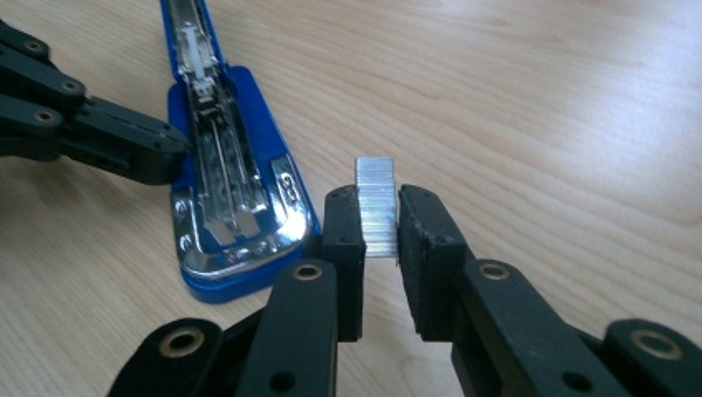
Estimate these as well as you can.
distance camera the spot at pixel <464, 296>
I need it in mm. The camera is 69 millimeters from the spot at pixel <464, 296>.
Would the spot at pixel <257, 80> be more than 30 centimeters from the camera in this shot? no
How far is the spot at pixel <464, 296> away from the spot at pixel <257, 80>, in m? Estimated: 0.193 meters.
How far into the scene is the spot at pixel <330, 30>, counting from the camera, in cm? 24.7 centimeters, roughly.
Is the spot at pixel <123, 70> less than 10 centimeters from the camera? no
